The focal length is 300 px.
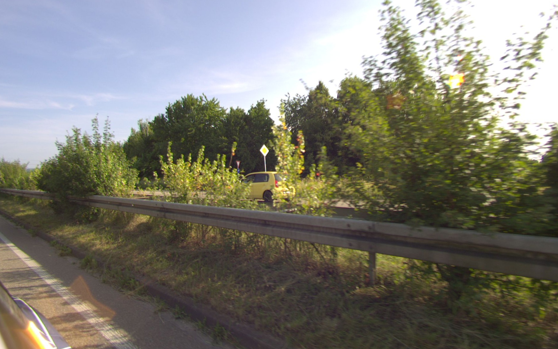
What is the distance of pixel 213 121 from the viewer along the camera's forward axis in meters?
41.6

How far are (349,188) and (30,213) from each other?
519 inches

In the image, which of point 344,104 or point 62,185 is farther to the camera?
point 62,185

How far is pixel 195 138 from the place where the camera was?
140 ft

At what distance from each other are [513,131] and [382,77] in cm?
105

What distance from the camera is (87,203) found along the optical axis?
8.09 meters

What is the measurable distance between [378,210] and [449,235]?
1.03 meters

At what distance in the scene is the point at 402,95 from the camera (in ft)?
7.94

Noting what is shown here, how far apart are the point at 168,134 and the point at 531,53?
1796 inches

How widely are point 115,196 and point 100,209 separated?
0.47 metres

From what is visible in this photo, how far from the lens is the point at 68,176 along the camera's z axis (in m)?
7.86

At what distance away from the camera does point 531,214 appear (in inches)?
88.6

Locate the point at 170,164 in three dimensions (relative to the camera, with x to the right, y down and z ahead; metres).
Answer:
(-2.07, -0.18, 5.66)

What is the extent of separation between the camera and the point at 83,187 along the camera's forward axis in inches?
316

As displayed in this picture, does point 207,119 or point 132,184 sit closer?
point 132,184

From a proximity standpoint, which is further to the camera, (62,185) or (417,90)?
(62,185)

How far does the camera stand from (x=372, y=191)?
3.33 meters

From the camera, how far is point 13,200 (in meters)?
16.7

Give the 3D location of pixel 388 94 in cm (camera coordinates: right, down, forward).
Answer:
(96, -68, 262)

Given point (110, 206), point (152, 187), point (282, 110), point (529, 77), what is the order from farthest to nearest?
point (110, 206)
point (152, 187)
point (282, 110)
point (529, 77)

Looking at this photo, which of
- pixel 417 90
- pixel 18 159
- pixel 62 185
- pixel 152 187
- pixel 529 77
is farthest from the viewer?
pixel 18 159

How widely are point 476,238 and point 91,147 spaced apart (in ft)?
31.2

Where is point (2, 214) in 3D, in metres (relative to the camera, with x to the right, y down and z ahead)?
(-11.78, 1.66, 12.55)
